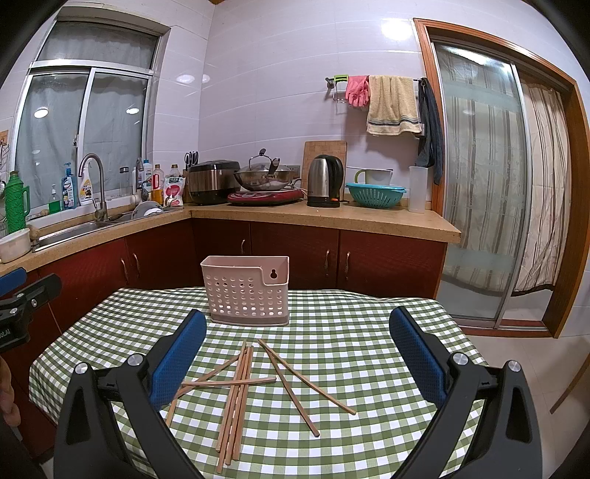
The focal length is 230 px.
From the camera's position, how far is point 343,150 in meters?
1.175

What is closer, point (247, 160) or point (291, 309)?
point (291, 309)

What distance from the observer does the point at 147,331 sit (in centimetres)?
42.1

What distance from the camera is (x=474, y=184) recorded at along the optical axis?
111.9 cm

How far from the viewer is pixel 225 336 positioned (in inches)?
17.37

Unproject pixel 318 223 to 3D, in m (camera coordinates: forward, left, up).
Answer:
(0.764, -0.072, 0.084)

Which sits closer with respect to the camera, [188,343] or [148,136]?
[188,343]

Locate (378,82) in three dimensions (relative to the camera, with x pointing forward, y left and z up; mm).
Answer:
(913, -439, 892)

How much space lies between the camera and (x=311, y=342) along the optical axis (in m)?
0.434

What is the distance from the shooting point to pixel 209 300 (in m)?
0.475

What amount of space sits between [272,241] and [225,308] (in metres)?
0.436

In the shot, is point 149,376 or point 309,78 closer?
point 149,376

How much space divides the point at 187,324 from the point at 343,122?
1337 millimetres

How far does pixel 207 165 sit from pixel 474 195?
1657 millimetres

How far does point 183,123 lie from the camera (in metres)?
1.413

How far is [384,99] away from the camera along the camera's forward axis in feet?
3.076

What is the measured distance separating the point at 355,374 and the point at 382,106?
1201 millimetres

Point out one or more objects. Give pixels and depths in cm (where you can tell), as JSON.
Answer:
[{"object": "empty pink perforated utensil holder", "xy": [246, 293], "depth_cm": 45.8}, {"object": "green checked tablecloth", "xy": [350, 332], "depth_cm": 46.1}, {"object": "sliding glass door", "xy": [479, 184]}]
